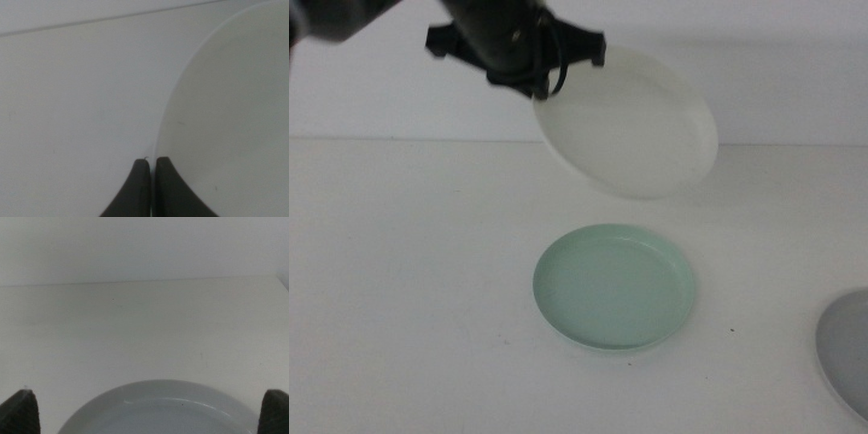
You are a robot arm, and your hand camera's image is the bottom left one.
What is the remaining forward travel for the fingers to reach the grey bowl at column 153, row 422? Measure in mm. 189
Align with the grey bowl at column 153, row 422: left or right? right
